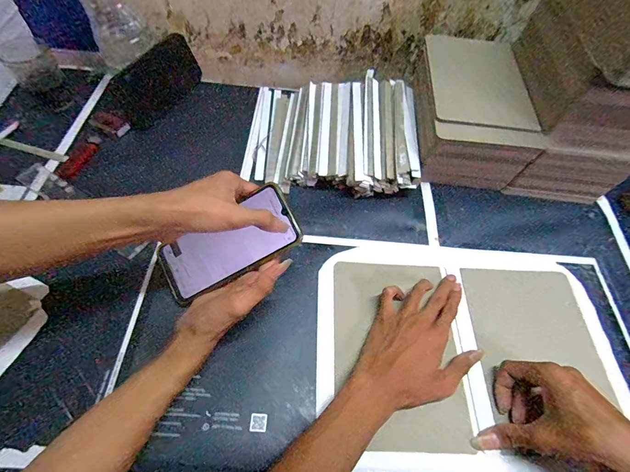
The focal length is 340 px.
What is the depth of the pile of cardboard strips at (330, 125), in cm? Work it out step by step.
Opposite edges: (248, 134), (417, 134)
Real size across the line of sight: about 27.7 cm
Apparent size = 417 - 248 = 169 px
Depth = focal length * real size / apparent size = 340 * 27.7 / 169 = 55.7 cm
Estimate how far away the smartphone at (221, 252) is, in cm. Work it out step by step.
Opposite edges: (167, 283), (290, 210)
Real size across the line of sight: about 16.4 cm
Apparent size = sqrt((290 - 167)^2 + (283 - 210)^2) = 143 px
Depth = focal length * real size / apparent size = 340 * 16.4 / 143 = 39.0 cm
